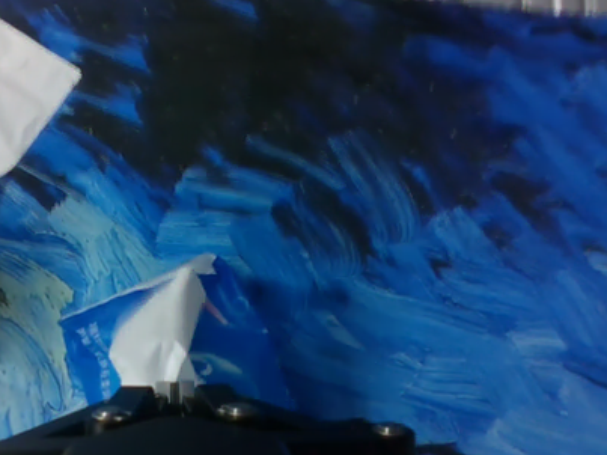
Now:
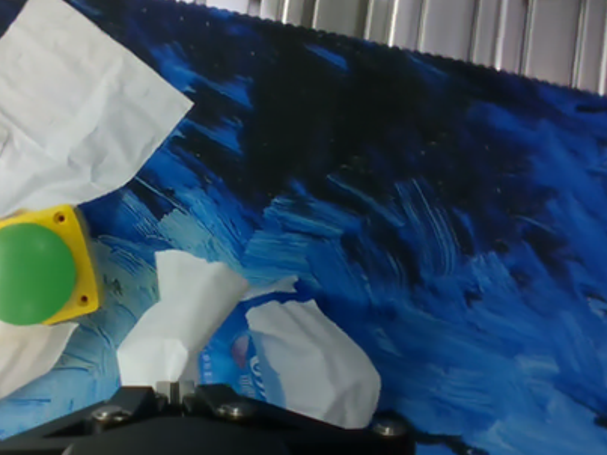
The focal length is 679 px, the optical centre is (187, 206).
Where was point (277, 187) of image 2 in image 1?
[189, 158]
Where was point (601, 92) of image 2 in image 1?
[558, 9]
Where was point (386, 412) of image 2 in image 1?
[352, 420]
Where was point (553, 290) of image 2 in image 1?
[541, 246]
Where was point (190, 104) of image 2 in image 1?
[78, 75]
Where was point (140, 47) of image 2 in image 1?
[15, 17]
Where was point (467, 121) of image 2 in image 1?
[405, 59]
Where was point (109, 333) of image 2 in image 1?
out of view
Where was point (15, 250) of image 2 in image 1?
out of view
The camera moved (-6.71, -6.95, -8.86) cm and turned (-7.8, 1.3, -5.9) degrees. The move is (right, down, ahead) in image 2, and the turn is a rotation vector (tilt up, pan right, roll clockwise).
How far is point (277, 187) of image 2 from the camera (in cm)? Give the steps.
In image 1: (189, 158)
Lens distortion: small
Without the rotation = (189, 158) rotated by (7.8, -1.3, 5.9) degrees = (183, 63)
Shift in y = 63 - 187 = -124 px
Pixels from centre = 63 - 206 = -143 px
Depth = (focal length * move down - pixels from centre * move ahead) / shift = (679 * (-6.95) - (-143) * (-8.86)) / (-124) = (-4719.05 - 1266.98) / (-124) = -5986.03 / (-124) = 48.3 cm
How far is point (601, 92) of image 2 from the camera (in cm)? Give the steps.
In image 1: (558, 9)
Lens distortion: small
Without the rotation = (558, 9) rotated by (7.8, -1.3, 5.9) degrees = (578, -52)
Shift in y = -52 - 92 = -144 px
Pixels from centre = -52 - 206 = -258 px
Depth = (focal length * move down - pixels from centre * move ahead) / shift = (679 * (-6.95) - (-258) * (-8.86)) / (-144) = (-4719.05 - 2285.88) / (-144) = -7004.93 / (-144) = 48.6 cm
